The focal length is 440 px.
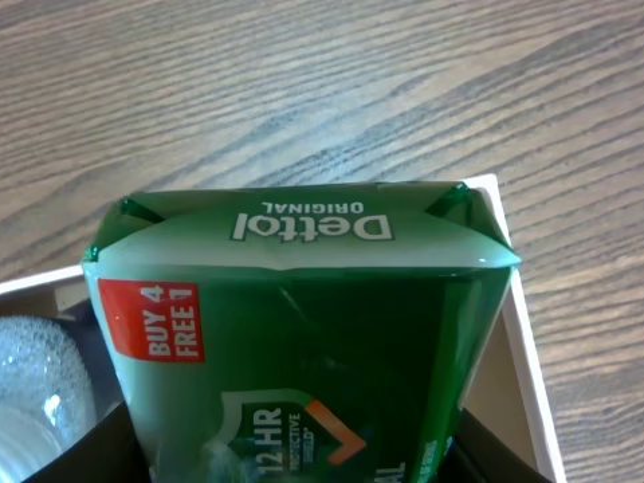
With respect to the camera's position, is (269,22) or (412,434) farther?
(269,22)

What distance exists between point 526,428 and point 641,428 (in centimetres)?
6.1

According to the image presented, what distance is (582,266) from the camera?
0.231 m

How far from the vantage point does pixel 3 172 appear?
0.212 m

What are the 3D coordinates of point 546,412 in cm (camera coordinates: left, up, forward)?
(-11.6, -8.9, 23.0)

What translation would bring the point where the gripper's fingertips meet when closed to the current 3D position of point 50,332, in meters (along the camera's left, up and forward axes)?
(0.073, 0.008, 0.026)

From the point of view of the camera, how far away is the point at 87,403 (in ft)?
0.406

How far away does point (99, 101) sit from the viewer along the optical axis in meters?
0.215

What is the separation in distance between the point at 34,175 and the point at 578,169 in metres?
0.279

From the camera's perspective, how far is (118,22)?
0.708 ft

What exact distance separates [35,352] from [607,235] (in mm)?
257

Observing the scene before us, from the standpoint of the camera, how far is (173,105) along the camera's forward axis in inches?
8.56

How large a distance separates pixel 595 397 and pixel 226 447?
0.770ft

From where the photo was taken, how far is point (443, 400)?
0.060 metres

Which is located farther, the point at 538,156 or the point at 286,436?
the point at 538,156

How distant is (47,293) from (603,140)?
0.295m

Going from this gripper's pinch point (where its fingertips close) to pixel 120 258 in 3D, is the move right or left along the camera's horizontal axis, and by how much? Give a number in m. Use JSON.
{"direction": "left", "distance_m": 0.018}

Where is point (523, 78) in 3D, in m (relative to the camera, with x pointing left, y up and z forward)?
(-0.104, 0.084, 0.229)

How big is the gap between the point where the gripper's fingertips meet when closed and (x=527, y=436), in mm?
187

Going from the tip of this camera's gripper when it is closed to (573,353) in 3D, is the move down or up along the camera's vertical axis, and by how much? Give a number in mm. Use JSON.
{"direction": "down", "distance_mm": 24}

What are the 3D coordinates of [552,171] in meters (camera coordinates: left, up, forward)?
(-0.118, 0.036, 0.230)

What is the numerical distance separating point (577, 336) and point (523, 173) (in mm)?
89

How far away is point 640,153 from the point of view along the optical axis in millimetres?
232

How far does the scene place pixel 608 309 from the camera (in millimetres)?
232

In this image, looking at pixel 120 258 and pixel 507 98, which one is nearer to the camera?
pixel 120 258
